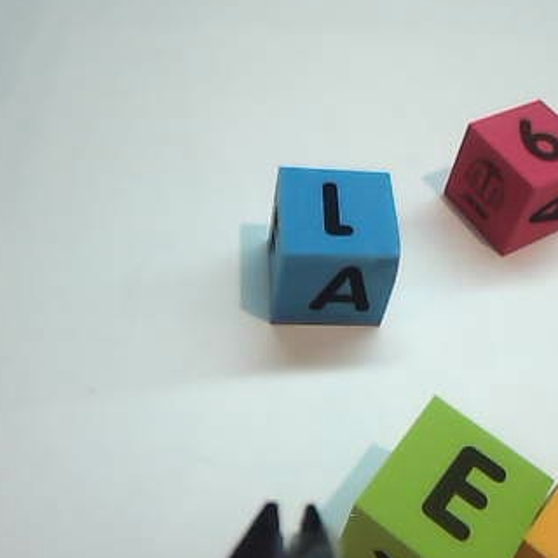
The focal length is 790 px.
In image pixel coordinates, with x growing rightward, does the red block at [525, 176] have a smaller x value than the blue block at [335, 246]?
No.

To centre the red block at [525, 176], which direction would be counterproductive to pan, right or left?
Left.

